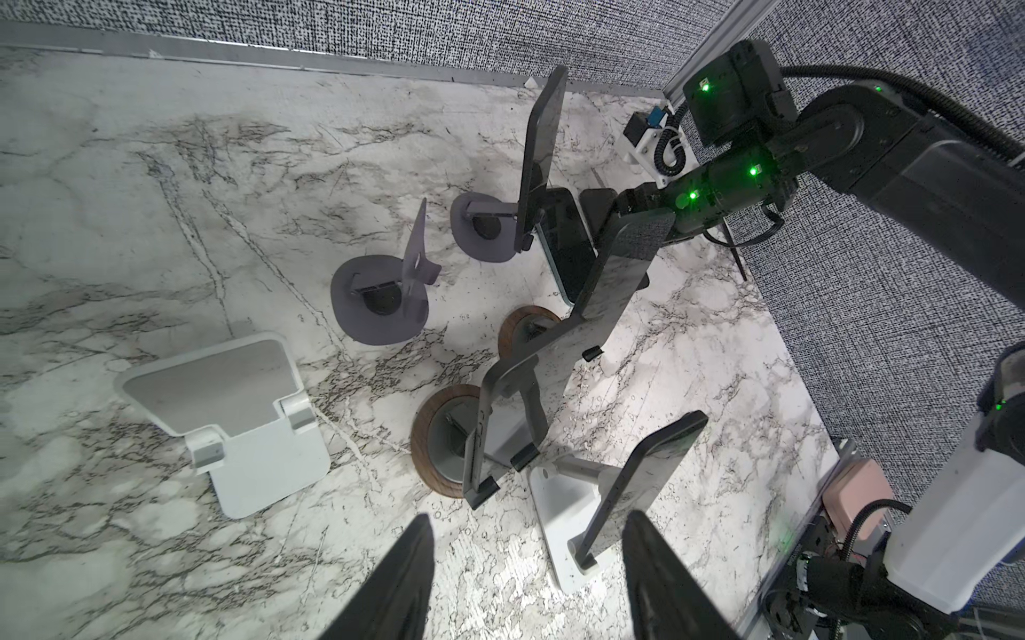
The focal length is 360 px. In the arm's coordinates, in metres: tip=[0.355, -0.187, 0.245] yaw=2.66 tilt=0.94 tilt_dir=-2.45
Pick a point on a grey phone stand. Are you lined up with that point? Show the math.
Grey phone stand: pixel (379, 292)
Spot straight below the gripper: (384, 497)
Gap right in the picture ≈ -0.027 m
Gap up in the picture ≈ 0.163 m
Picture right, in the arm's axes = (cos(yaw), sin(yaw)) = (cos(2.66), sin(2.66)) = (-0.886, 0.463)
Picture up, in the arm's axes = (-sin(yaw), cos(yaw)) = (-0.463, -0.886)
Move = gap right · picture right + gap up · picture up = -0.027 · (-0.886, 0.463) + 0.163 · (-0.463, -0.886) = (-0.052, -0.157) m
New position = tip + move = (0.355, -0.187) + (-0.052, -0.157) = (0.303, -0.344) m
Distance to move = √((-0.052)² + (-0.157)²) = 0.165 m
Lined up (within 0.02 m)? 0.165 ≥ 0.02, so no
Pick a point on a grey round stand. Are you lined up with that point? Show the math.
Grey round stand: pixel (482, 218)
Spot straight below the gripper: (384, 497)
Gap right in the picture ≈ 0.068 m
Gap up in the picture ≈ 0.269 m
Picture right, in the arm's axes = (cos(yaw), sin(yaw)) = (cos(2.66), sin(2.66)) = (-0.886, 0.463)
Picture up, in the arm's axes = (-sin(yaw), cos(yaw)) = (-0.463, -0.886)
Move = gap right · picture right + gap up · picture up = 0.068 · (-0.886, 0.463) + 0.269 · (-0.463, -0.886) = (-0.185, -0.207) m
New position = tip + move = (0.355, -0.187) + (-0.185, -0.207) = (0.170, -0.394) m
Distance to move = √((-0.185)² + (-0.207)²) = 0.278 m
Lined up (within 0.02 m)? 0.278 ≥ 0.02, so no
